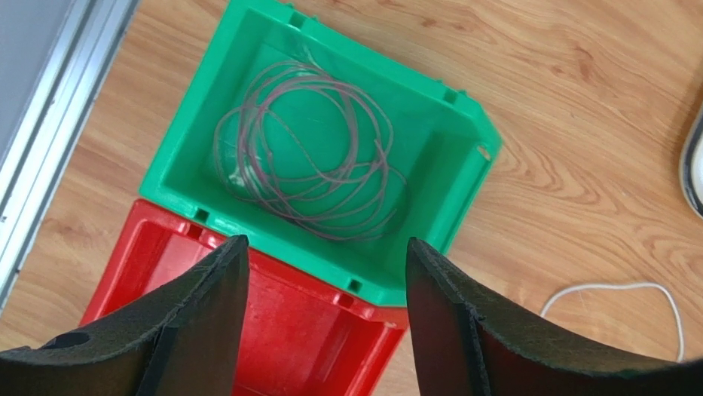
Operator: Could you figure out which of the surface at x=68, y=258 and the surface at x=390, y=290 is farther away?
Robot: the surface at x=68, y=258
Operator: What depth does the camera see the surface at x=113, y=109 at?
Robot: 31.6 centimeters
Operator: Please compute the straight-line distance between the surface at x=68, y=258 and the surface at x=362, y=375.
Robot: 21.1 centimeters
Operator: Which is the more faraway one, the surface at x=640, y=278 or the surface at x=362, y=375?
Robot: the surface at x=640, y=278
